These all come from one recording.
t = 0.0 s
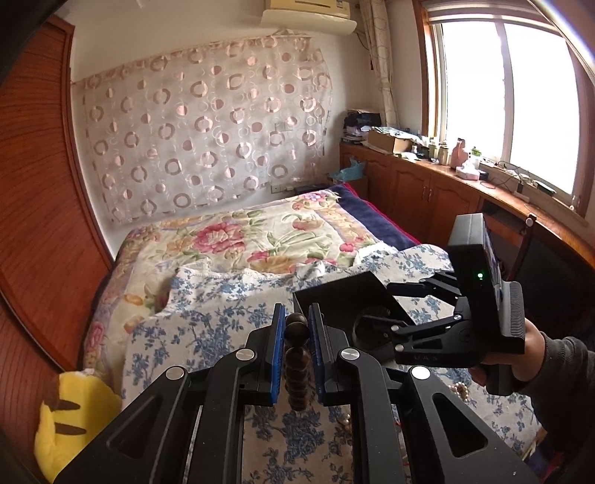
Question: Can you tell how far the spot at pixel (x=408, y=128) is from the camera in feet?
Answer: 5.6 feet.

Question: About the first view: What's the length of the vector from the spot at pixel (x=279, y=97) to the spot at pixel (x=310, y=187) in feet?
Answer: 3.0 feet.

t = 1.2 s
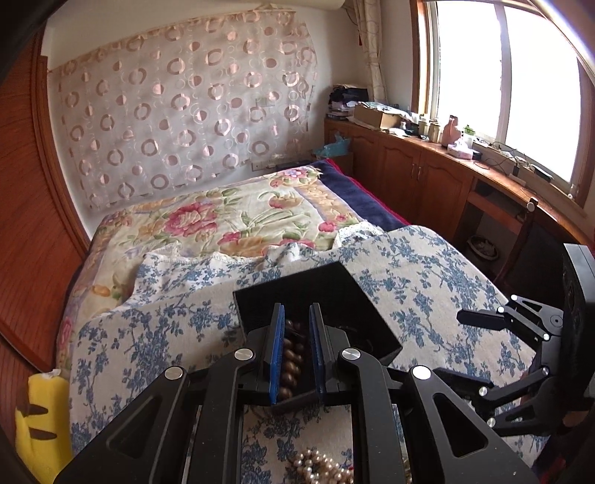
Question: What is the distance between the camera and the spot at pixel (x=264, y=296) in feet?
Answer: 0.8 feet.

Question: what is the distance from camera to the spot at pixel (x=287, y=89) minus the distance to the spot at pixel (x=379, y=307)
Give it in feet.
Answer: 4.4 feet.

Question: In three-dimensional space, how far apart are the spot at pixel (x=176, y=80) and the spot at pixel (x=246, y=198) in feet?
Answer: 4.1 feet.

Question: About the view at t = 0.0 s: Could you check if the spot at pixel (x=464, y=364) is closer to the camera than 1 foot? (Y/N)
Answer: Y.

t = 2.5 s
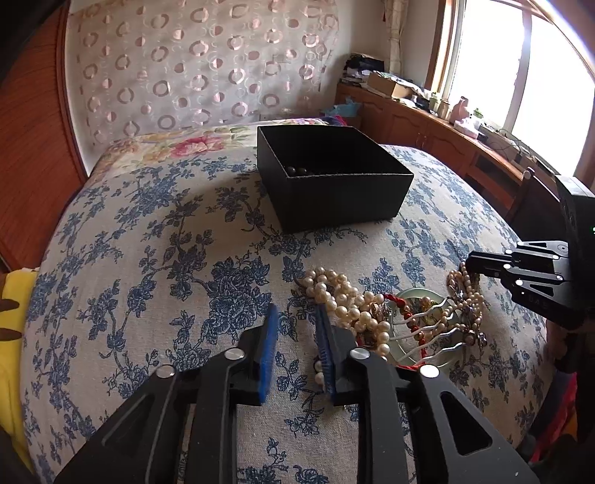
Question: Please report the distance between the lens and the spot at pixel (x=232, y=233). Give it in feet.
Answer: 0.6 feet.

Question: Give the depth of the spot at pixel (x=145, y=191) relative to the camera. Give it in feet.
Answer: 0.8 feet.

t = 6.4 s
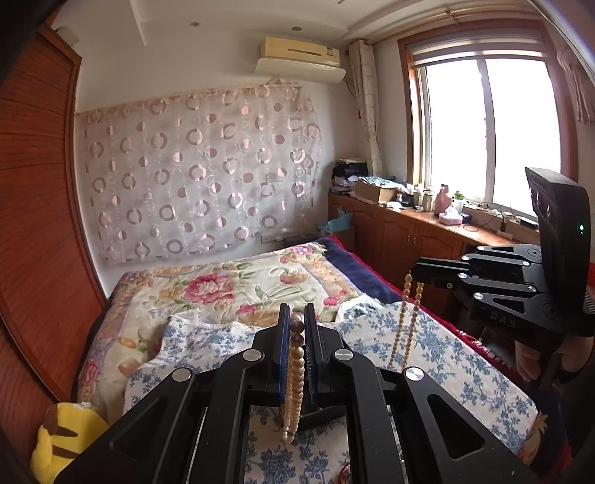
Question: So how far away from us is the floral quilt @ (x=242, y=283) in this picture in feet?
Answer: 3.9 feet.

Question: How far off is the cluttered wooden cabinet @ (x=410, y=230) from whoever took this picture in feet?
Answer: 4.9 feet.

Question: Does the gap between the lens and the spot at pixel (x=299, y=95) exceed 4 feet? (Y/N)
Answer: Y.

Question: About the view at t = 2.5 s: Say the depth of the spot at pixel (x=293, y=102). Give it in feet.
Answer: 5.9 feet.

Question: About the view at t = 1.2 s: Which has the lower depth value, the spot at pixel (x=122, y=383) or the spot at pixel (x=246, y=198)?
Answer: The spot at pixel (x=122, y=383).

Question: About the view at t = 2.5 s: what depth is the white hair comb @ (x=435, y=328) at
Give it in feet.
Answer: 0.5 feet.

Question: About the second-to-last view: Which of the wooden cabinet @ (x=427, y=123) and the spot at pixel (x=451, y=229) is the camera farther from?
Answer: The wooden cabinet @ (x=427, y=123).

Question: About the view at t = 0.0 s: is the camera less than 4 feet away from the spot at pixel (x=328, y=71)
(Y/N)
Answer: N.

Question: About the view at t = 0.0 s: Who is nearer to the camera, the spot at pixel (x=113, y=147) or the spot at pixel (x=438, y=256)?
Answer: The spot at pixel (x=438, y=256).

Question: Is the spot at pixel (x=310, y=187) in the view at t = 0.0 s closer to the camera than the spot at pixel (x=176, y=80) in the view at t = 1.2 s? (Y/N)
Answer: N.

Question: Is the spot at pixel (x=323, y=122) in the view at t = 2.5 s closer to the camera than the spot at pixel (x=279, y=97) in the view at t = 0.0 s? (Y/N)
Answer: Y.

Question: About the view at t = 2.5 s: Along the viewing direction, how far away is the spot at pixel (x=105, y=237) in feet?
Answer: 0.6 feet.

